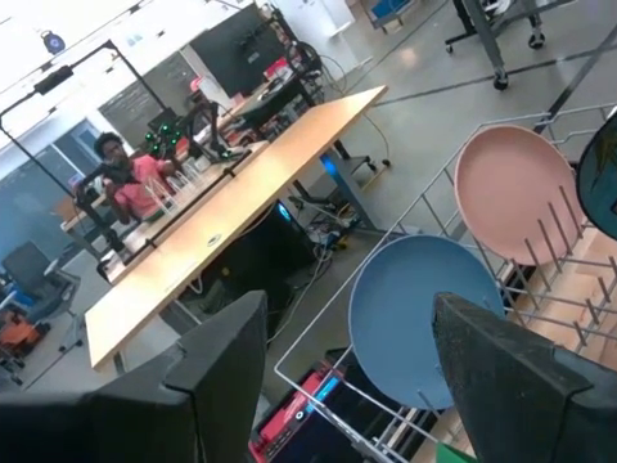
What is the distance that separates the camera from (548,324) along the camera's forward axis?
51.3cm

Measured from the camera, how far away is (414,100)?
3890mm

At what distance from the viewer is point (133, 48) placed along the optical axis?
400.1 cm

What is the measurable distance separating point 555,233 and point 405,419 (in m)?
0.318

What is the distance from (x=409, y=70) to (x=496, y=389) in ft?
16.621

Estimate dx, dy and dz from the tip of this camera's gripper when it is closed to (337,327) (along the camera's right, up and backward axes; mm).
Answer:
(138, -470, -2015)

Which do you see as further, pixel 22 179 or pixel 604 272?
pixel 22 179

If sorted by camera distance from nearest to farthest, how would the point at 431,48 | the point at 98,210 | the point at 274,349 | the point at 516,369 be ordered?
the point at 516,369 < the point at 274,349 < the point at 98,210 < the point at 431,48

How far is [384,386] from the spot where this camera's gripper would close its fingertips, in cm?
37.6

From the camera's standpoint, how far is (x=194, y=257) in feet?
5.773

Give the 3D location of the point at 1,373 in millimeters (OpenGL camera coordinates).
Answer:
(-3134, -1455, -4239)

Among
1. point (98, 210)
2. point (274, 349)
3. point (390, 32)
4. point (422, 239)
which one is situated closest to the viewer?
point (422, 239)

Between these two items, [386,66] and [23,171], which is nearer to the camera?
[23,171]

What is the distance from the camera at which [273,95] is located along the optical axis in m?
2.873

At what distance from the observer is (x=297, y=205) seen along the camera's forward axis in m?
3.500

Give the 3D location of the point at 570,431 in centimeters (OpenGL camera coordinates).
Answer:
(3.7, -2.8, -5.8)

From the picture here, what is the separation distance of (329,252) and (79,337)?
9.460 feet

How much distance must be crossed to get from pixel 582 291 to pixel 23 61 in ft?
14.631

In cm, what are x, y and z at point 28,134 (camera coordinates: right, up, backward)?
(-231.1, 80.2, -345.1)

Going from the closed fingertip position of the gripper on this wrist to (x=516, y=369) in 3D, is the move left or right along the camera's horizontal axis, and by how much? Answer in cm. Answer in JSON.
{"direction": "right", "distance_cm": 2.4}

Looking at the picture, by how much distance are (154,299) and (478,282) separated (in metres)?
1.428

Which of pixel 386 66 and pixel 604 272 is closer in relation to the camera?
pixel 604 272

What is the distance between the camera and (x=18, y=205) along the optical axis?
416.2 cm

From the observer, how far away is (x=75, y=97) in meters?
3.503

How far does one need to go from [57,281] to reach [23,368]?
1.087 meters

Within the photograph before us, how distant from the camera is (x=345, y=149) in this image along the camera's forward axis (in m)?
3.453

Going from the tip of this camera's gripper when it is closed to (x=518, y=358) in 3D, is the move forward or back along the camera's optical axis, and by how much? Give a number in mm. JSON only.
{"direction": "back", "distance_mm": 40}
